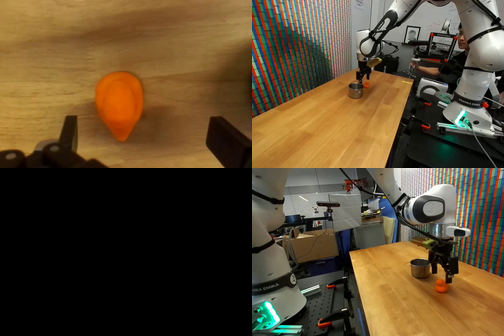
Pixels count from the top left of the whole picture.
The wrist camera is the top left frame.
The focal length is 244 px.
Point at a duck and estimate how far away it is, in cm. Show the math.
Location: (120, 104)
Endpoints: (119, 71), (119, 141)
Size in pixels = 141 - 71 = 70 px
True size ~ 5.5 cm
Distance = focal length * true size / size in pixels = 244 * 5.5 / 70 = 19.2 cm
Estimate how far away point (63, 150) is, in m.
0.11
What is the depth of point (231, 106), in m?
0.20
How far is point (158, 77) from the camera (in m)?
0.20
